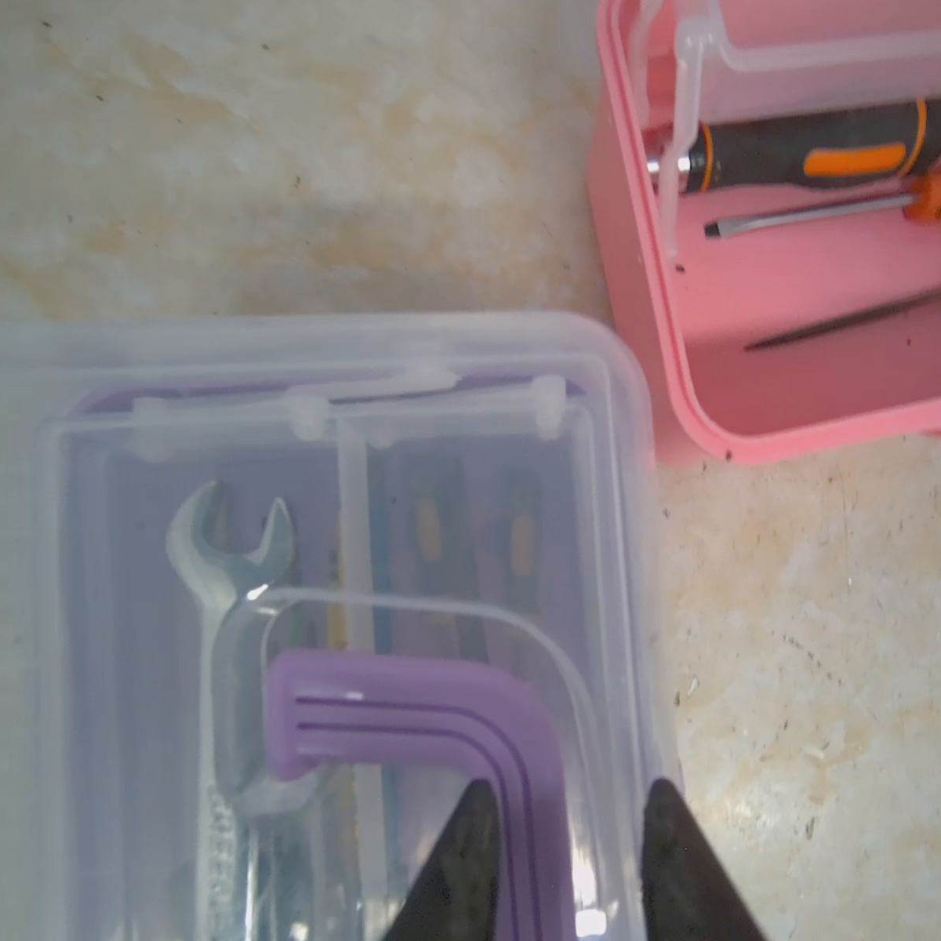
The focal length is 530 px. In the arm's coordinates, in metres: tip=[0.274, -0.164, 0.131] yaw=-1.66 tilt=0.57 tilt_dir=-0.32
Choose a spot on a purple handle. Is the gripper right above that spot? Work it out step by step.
Purple handle: at (354, 707)
Spot straight below the gripper: (550, 791)
Gap right in the picture ≈ -0.034 m
Gap up in the picture ≈ 0.014 m
Picture right, in the arm's axes = (cos(yaw), sin(yaw)) = (cos(-1.66), sin(-1.66)) = (-0.089, -0.996)
Picture up, in the arm's axes = (-sin(yaw), cos(yaw)) = (0.996, -0.089)
Move = gap right × picture right + gap up × picture up = -0.034 × (-0.089, -0.996) + 0.014 × (0.996, -0.089) = (0.017, 0.033) m
Goal = tip + move = (0.274, -0.164) + (0.017, 0.033) = (0.291, -0.131) m
Distance to move = √(0.017² + 0.033²) = 0.037 m
Lined up (within 0.02 m)? 0.037 ≥ 0.02, so no
